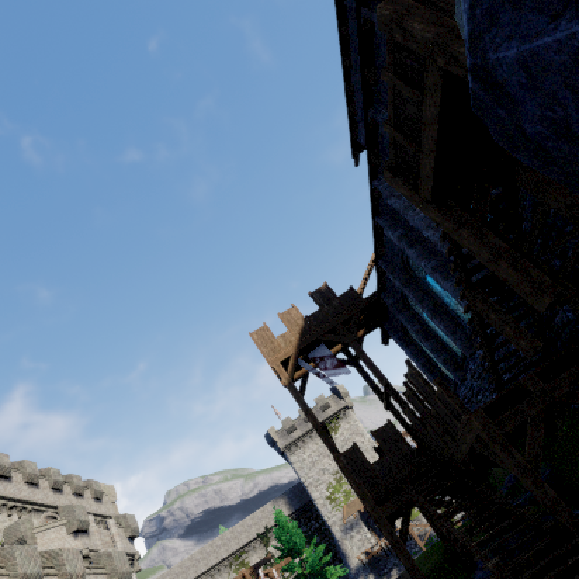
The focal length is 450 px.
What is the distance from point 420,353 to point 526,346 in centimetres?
1567

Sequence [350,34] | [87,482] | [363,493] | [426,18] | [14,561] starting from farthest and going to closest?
[87,482] > [350,34] > [14,561] > [363,493] > [426,18]

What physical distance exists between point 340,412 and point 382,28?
51768mm

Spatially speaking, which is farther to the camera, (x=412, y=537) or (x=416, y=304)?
(x=412, y=537)

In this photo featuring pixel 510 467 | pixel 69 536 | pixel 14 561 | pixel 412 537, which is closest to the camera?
pixel 510 467

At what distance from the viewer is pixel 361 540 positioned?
1855 inches

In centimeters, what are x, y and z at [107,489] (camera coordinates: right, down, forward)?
(-1855, 2050, 4281)

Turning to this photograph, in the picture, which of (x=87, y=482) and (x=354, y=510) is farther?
(x=354, y=510)

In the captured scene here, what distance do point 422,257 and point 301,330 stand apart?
27.8 feet

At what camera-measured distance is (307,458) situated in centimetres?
5295

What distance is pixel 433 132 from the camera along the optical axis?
7.33 metres

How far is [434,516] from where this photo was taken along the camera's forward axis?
41.1 ft

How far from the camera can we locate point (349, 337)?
2299 cm

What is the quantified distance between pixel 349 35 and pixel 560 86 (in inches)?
732

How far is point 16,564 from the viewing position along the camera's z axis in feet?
52.5

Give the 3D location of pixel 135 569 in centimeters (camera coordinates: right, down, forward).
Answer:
(-1212, 2213, 3265)

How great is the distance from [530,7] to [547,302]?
18.1 feet

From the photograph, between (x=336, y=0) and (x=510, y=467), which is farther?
(x=336, y=0)

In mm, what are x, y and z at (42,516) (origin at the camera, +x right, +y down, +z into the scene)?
(-18998, 17543, 31863)

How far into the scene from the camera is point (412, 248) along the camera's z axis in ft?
58.1

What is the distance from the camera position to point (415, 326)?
2243 cm

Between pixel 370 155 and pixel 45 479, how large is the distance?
3587 cm

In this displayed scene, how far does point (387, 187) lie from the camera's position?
16.9 m
